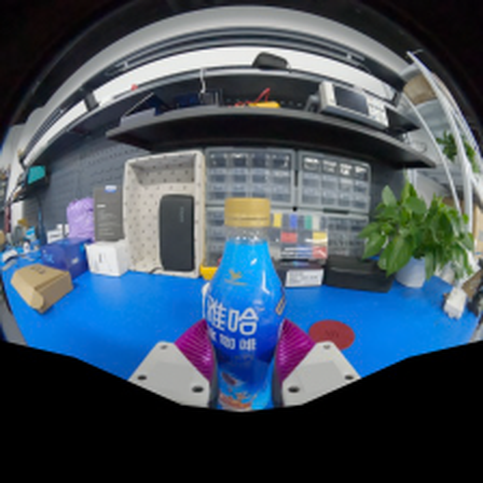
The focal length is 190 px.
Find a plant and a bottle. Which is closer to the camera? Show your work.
Plant: at (395, 244), depth ≈ 34.6 cm
Bottle: at (244, 298), depth ≈ 9.8 cm
Comparison: 9.8 < 34.6
Answer: bottle
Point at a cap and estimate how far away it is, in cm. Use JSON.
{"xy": [238, 212], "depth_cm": 11.0}
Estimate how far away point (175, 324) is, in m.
0.31
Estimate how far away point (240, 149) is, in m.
0.53
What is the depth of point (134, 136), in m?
0.48
